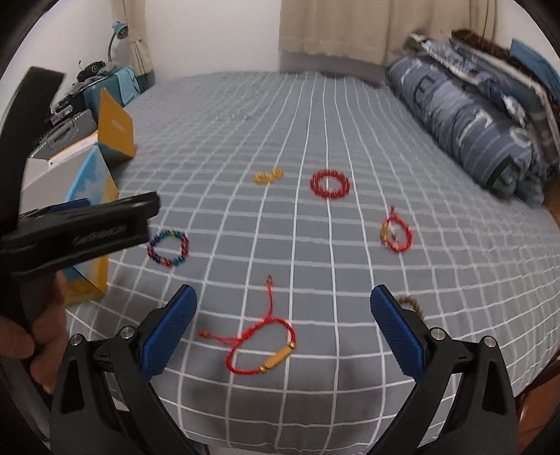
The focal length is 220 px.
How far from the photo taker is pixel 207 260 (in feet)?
0.839

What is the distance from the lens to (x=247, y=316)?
210 mm

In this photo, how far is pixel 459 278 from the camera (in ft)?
0.777

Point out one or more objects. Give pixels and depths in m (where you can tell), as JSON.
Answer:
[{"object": "red bead bracelet", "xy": [330, 184]}, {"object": "grey checked bed", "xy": [280, 139], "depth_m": 0.497}]

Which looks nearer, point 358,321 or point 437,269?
point 358,321

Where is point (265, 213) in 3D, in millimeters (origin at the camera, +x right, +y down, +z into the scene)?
(-29, -20, 311)

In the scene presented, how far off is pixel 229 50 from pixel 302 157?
1.009 m

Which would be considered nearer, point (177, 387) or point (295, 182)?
point (177, 387)

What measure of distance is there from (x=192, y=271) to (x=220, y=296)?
0.171 feet

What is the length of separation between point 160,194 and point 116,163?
0.257 m

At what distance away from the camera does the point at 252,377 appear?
6.49 inches

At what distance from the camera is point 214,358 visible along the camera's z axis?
174 millimetres

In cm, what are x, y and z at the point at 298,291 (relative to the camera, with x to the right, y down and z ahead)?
(1.4, 7.1, 23.3)

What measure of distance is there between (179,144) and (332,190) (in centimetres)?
40.9

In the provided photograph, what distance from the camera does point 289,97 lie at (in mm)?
769

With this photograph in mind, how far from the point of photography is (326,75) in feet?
2.979

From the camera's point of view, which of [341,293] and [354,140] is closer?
[341,293]

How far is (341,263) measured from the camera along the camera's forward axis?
0.260m
